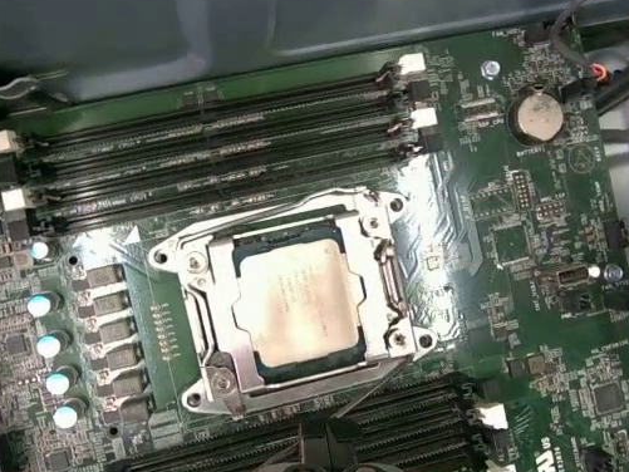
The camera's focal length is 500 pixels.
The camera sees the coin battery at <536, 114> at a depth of 8.1 inches.
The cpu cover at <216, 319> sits 7.3 inches from the camera.
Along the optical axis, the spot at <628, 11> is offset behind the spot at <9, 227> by 2.8 inches.
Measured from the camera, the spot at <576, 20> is 8.8 inches away.
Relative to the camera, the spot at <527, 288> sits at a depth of 8.3 inches.
